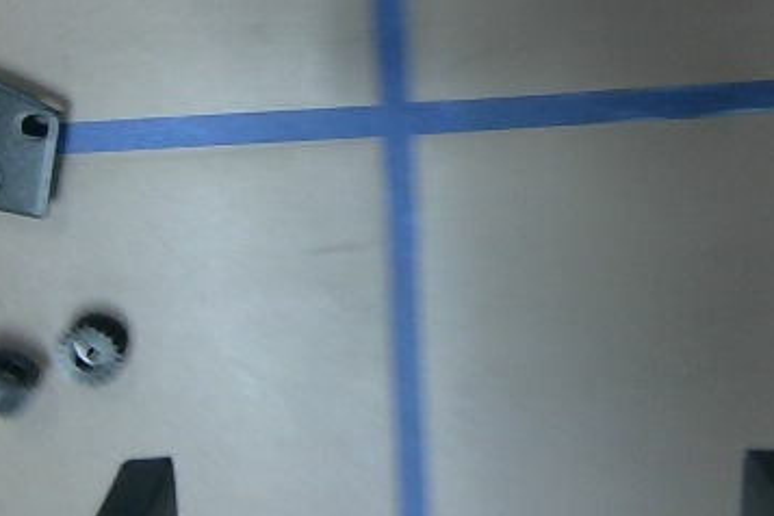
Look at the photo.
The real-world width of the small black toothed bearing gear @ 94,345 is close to 0.024 meters.
